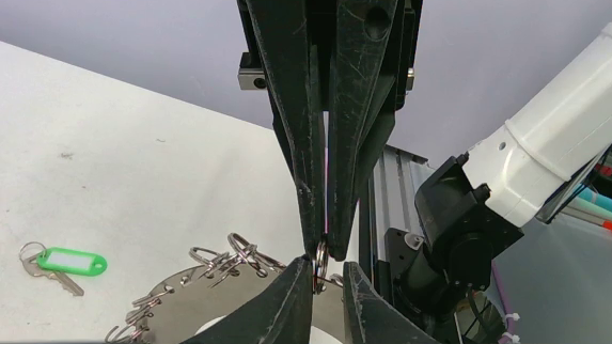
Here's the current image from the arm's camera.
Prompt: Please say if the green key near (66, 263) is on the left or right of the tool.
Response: left

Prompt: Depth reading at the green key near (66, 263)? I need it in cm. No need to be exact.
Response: 33 centimetres

